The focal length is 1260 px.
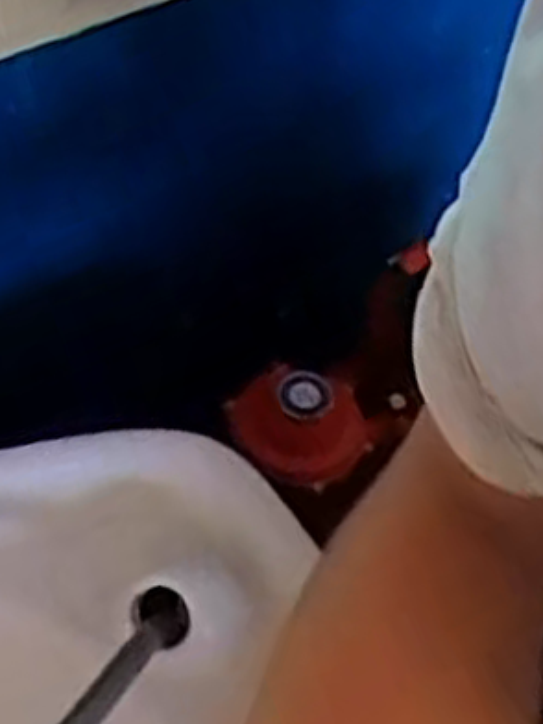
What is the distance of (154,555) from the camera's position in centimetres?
63.6

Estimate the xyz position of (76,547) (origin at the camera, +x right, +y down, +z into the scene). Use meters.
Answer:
(-0.095, 0.090, 0.631)

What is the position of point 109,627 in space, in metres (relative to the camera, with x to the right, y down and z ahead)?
(-0.078, 0.126, 0.622)

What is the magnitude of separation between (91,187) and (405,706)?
1.380 feet

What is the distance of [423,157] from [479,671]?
573 mm

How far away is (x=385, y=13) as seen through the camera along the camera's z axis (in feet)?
2.531

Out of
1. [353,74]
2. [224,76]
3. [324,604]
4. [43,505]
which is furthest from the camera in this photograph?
[353,74]

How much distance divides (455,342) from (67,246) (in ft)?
1.469

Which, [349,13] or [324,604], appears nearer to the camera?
[324,604]

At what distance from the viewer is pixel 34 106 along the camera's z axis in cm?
64.0

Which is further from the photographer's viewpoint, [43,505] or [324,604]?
[43,505]

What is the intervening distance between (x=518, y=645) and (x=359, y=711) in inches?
2.12

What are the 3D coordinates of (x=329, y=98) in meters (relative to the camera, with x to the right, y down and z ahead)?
(0.037, -0.169, 0.797)

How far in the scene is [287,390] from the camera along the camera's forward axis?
77.5 centimetres

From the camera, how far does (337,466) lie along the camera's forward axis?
796mm

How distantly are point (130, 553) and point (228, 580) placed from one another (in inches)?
2.29

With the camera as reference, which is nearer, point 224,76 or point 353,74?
point 224,76

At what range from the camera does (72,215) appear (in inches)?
28.57

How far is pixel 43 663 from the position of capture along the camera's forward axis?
61.3 centimetres

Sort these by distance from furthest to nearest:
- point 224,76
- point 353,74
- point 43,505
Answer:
1. point 353,74
2. point 224,76
3. point 43,505

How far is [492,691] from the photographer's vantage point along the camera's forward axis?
1.268 feet

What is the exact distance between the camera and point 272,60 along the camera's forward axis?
0.735 m

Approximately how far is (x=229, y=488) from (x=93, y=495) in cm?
6.8
